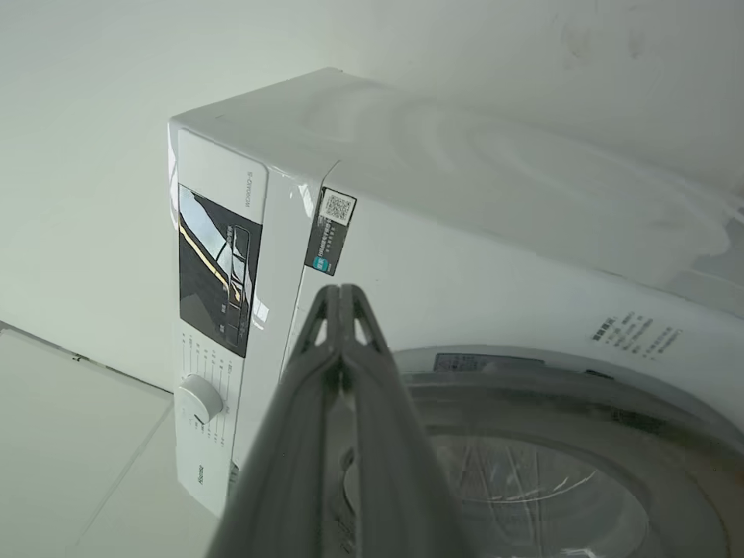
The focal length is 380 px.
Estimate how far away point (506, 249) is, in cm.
25.4
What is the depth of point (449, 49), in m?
0.697
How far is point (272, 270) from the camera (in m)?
0.319
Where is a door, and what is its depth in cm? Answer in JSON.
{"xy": [539, 481], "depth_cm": 43.1}
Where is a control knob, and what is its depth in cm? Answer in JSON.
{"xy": [200, 399], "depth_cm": 42.9}
